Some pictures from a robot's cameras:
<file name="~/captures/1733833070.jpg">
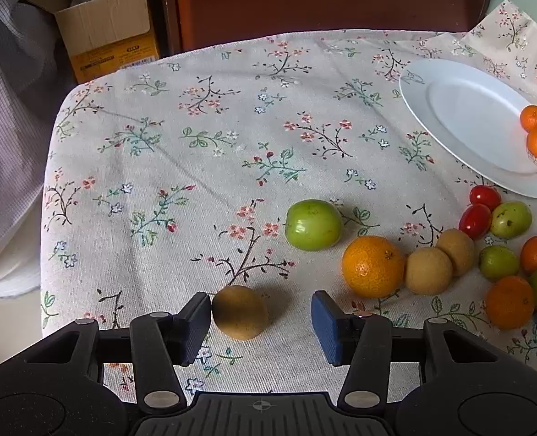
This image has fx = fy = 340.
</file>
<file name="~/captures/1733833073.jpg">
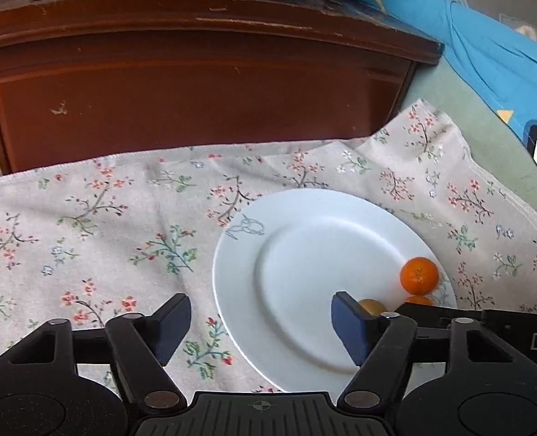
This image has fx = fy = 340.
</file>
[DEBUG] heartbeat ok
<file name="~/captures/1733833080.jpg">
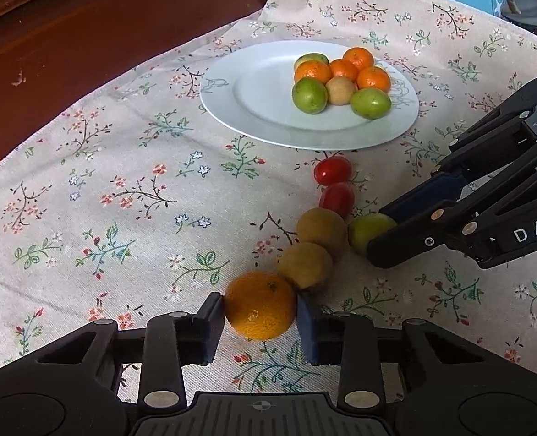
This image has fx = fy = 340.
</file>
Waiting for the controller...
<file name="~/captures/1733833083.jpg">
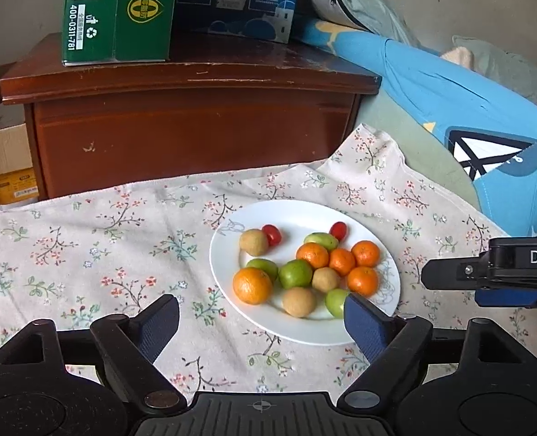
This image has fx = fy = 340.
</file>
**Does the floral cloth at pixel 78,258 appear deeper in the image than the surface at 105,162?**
no

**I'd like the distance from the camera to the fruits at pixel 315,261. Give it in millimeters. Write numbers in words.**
three hundred thirty-four millimetres

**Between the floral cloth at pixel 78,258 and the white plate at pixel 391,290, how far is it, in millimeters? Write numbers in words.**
three hundred twenty-six millimetres

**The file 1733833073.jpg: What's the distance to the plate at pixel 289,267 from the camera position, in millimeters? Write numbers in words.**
two hundred sixty-three millimetres

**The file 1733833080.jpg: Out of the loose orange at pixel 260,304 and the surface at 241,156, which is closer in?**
the loose orange at pixel 260,304

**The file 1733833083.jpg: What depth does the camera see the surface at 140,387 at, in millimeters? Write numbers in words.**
sixty-three millimetres

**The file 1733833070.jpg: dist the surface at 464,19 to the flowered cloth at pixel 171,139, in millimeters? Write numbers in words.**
four hundred forty-eight millimetres

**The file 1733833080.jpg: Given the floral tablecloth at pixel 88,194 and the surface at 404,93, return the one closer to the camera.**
the floral tablecloth at pixel 88,194

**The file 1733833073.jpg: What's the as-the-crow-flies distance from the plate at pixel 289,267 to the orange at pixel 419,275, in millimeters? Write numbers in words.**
one hundred six millimetres

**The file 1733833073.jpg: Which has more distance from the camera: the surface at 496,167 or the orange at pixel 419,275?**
the surface at 496,167

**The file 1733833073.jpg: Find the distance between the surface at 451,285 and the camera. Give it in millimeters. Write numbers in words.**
two hundred ninety-one millimetres

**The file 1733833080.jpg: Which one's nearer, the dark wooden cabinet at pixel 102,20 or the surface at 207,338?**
the surface at 207,338

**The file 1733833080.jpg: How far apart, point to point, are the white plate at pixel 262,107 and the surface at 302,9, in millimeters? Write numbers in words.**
two hundred fifty-four millimetres

